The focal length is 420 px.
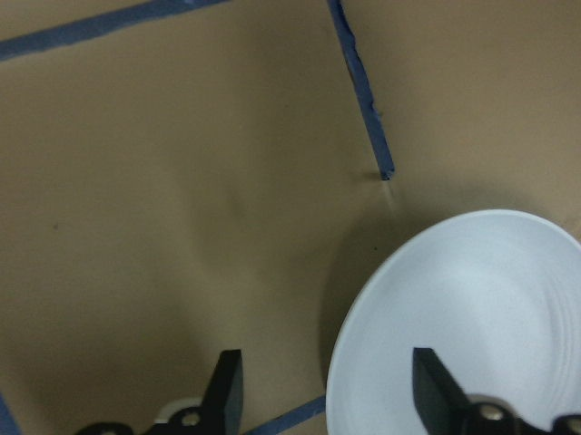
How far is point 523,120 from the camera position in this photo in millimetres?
273

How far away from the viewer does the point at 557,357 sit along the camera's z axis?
0.932 feet

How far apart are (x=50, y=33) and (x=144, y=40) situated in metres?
0.04

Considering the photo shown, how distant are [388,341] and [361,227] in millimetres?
72

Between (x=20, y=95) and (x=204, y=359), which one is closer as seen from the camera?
(x=20, y=95)

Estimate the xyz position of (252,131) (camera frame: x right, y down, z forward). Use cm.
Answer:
(-2.2, -4.8, 23.2)

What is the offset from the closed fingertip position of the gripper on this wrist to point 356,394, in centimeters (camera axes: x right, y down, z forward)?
(2.5, 4.7, 8.9)

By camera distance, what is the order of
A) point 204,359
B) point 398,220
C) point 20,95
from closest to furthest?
point 20,95, point 204,359, point 398,220

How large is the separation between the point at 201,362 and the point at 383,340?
0.11 metres

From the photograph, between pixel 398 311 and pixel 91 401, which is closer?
pixel 91 401

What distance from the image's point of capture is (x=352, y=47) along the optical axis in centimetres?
24.2

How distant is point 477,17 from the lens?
0.26 metres

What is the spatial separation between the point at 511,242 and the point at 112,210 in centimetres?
23.5

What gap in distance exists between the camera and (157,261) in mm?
225

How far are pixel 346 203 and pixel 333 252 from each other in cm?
3.0

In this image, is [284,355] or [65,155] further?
[284,355]

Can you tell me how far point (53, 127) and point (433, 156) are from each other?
0.21 meters

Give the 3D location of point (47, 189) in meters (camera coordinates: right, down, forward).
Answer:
(-0.123, -0.015, 0.210)

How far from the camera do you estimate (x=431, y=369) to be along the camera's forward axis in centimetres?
13.0

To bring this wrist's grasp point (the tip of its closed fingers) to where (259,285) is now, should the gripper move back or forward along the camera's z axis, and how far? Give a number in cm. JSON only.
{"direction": "forward", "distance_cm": 7.9}

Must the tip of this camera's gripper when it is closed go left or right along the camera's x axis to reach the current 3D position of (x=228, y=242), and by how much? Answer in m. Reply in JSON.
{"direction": "left", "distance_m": 0.048}

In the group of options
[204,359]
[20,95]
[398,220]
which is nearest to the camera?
[20,95]

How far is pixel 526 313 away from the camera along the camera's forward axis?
28.0 centimetres

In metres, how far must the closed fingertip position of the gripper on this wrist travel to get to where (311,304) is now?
0.09

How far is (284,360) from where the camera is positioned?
0.808 ft

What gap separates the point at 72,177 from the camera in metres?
0.21

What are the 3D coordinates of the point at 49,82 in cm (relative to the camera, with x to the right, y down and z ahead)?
(-12.0, -6.8, 20.6)
